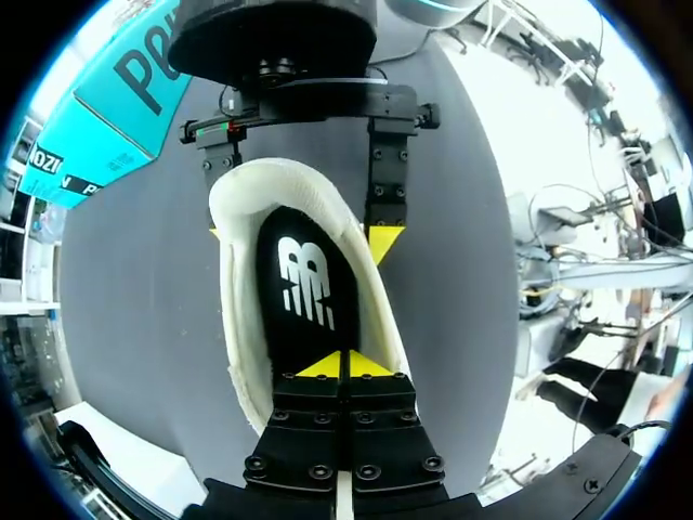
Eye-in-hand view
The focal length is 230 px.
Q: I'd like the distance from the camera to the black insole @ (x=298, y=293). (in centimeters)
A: 13.7 centimeters.
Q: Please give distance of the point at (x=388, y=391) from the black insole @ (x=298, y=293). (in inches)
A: 3.2 inches.
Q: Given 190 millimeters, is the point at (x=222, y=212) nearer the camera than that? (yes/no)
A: Yes.
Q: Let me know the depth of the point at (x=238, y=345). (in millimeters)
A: 90 millimeters.
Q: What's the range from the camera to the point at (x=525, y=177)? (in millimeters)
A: 1046 millimeters.
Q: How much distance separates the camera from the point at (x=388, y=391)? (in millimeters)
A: 79 millimeters.
